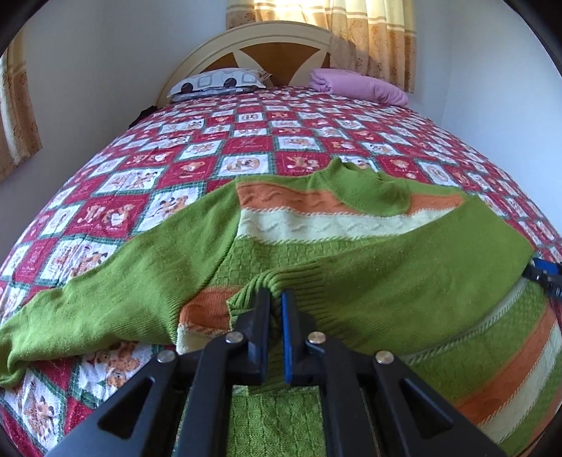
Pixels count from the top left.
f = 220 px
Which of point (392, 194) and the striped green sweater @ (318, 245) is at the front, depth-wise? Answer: striped green sweater @ (318, 245)
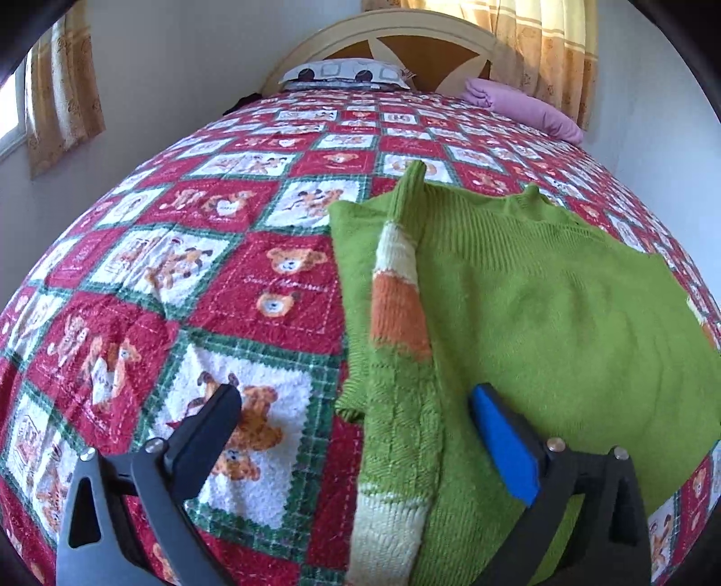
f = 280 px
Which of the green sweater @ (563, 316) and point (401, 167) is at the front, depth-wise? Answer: green sweater @ (563, 316)
